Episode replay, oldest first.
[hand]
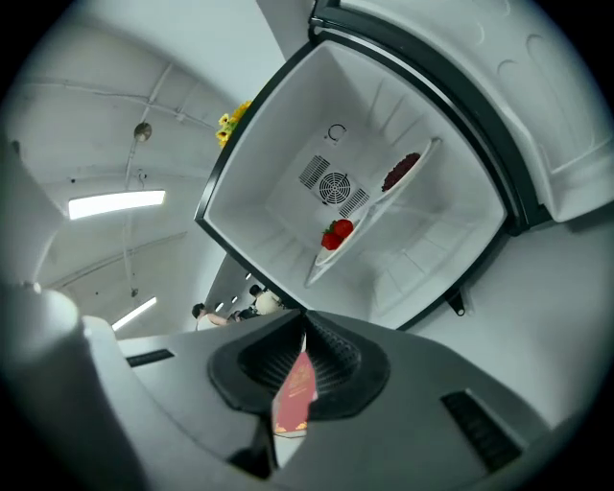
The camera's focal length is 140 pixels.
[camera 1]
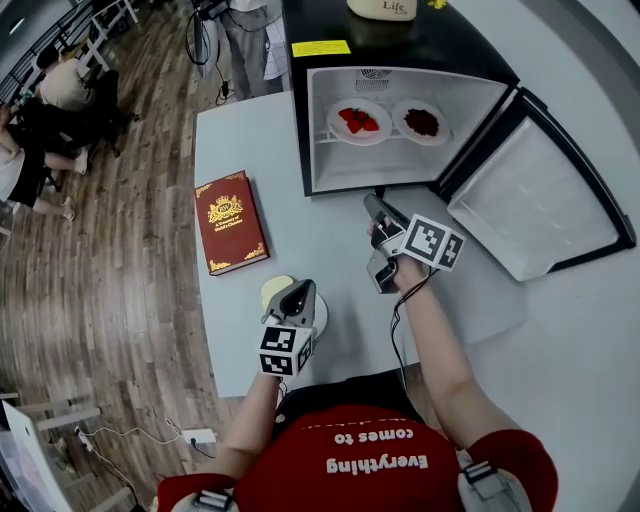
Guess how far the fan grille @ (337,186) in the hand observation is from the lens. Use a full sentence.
From where the picture was taken, the fan grille @ (337,186) in the hand observation is about 364 mm away.
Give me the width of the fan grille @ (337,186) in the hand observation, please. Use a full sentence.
A gripper closing on the fan grille @ (337,186) in the hand observation needs an opening of about 82 mm.
